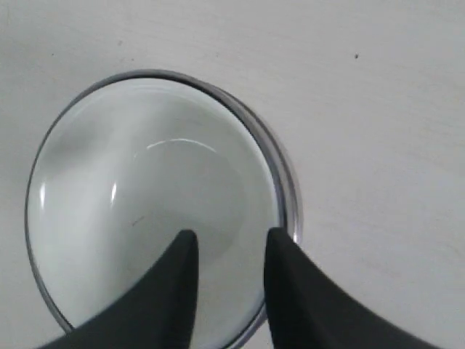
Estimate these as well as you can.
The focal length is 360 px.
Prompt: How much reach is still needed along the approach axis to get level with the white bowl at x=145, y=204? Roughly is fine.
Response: 0.10 m

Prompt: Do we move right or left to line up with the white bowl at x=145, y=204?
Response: Left

